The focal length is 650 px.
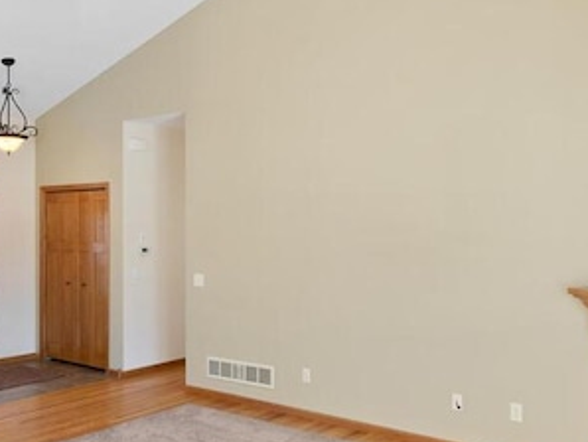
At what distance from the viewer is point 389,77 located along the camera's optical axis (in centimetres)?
498

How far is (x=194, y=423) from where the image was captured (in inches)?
205

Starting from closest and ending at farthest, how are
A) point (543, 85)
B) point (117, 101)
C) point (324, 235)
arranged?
point (543, 85) → point (324, 235) → point (117, 101)

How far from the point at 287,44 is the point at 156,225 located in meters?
2.62

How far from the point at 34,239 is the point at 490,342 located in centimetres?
550

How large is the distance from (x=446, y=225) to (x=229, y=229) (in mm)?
2070

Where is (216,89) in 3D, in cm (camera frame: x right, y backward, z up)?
(-73, -605, 121)

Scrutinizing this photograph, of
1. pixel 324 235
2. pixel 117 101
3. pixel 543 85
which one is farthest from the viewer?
pixel 117 101

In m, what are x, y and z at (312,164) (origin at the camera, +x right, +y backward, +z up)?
(0.14, -5.38, 0.46)

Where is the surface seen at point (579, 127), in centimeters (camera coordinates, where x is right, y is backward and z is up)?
(177, -422, 58)

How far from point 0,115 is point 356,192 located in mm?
4434

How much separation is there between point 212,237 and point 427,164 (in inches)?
87.1

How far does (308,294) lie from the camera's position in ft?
17.7

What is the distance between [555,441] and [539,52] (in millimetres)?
2512

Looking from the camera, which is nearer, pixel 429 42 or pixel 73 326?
pixel 429 42

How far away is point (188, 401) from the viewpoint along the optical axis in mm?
5852

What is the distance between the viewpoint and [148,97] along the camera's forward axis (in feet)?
21.6

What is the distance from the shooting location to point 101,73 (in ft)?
22.9

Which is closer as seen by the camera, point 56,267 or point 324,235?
point 324,235

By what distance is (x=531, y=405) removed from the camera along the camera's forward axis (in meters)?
4.35

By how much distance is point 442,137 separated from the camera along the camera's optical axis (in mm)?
4718

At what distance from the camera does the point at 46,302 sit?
25.1ft
